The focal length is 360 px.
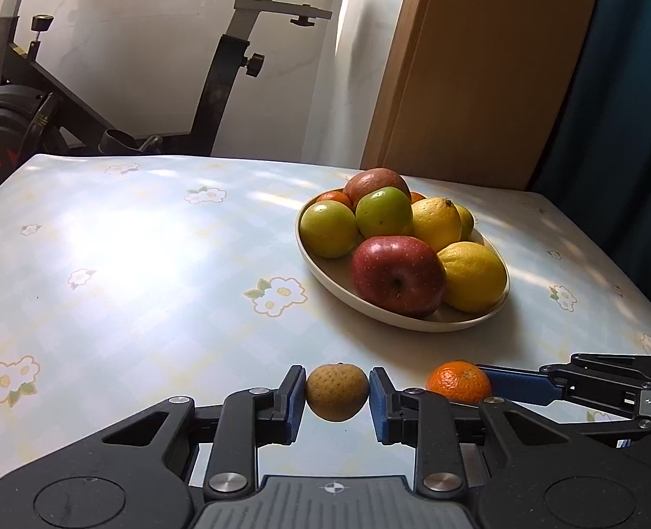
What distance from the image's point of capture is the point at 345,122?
722mm

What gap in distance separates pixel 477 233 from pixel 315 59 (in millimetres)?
834

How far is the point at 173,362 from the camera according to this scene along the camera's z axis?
206 mm

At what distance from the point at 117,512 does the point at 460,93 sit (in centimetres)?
57.4

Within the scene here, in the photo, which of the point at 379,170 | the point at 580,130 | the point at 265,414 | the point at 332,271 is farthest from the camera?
the point at 580,130

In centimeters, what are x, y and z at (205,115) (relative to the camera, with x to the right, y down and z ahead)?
(-26.2, -32.6, 71.9)

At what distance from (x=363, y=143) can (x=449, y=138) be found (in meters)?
0.16

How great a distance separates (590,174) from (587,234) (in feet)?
0.37

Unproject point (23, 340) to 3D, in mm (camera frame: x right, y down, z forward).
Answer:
(-212, 48, 186)

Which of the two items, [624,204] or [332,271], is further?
[624,204]

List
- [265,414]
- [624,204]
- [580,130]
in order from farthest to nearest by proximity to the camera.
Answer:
[580,130]
[624,204]
[265,414]

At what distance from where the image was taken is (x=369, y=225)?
27.4 cm

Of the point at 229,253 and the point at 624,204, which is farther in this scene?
the point at 624,204

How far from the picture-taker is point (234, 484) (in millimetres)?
59

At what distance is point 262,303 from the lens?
0.26 m

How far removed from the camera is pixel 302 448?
0.590ft

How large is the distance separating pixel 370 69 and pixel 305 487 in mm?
653

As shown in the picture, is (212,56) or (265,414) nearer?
(265,414)

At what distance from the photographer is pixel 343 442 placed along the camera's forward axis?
186 mm

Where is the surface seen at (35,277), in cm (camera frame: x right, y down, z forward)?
(-24.0, 0.6, 23.1)

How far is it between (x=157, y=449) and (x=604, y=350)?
0.39 m

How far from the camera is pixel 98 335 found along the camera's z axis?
0.21 meters

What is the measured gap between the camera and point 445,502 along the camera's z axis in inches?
2.05
